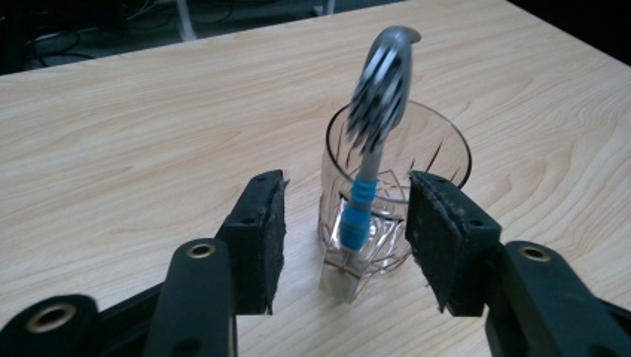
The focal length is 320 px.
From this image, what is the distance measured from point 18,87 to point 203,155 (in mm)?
210

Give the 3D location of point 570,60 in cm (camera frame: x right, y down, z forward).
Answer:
(35.3, -16.5, 44.4)

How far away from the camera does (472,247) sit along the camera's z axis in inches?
2.82

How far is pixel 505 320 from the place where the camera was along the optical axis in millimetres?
66

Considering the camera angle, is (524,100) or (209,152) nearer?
(209,152)

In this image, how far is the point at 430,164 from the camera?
21.0cm

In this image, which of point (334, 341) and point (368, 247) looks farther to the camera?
point (334, 341)

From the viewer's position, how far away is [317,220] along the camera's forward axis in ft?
0.835

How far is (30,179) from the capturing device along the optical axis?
10.03 inches

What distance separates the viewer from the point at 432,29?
46.7cm

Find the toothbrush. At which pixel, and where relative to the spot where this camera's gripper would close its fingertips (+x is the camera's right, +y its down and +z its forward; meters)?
[372,140], offset (0.005, -0.017, -0.029)

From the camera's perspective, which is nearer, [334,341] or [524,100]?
[334,341]

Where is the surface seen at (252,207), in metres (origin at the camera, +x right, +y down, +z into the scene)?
(-0.016, 0.007, 0.082)

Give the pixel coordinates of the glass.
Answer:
(438,156)

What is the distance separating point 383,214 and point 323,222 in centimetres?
6.7

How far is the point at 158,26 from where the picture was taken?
1.619 m

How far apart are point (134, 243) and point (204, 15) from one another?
1.821m

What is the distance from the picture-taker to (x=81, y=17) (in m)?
1.462

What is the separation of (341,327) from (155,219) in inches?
6.16
